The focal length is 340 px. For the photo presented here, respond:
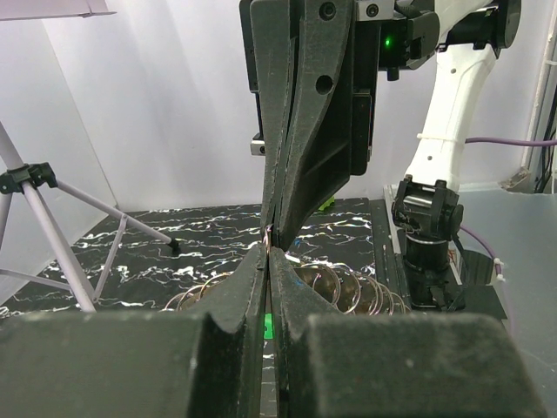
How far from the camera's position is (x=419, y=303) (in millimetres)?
485

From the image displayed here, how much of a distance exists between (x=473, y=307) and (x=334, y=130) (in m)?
0.41

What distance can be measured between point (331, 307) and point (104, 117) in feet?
3.04

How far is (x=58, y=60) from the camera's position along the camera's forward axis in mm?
803

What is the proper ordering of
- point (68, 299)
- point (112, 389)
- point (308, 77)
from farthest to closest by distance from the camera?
point (68, 299) > point (308, 77) > point (112, 389)

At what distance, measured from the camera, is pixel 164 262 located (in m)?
0.69

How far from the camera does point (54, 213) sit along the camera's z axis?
79.5 centimetres

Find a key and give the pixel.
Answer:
(267, 326)

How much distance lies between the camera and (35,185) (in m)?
0.45

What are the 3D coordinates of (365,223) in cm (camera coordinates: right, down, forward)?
(19.0, 2.3, 69.1)

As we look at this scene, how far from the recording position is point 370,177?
79.9 centimetres

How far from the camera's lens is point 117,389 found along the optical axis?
29 mm

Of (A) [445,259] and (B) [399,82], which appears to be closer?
(A) [445,259]

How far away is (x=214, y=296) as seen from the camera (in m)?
0.09

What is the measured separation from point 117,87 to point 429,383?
912mm

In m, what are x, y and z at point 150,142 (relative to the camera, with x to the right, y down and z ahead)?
(-0.308, -0.175, 0.857)

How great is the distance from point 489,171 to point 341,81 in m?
0.72

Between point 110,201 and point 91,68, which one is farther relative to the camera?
point 110,201
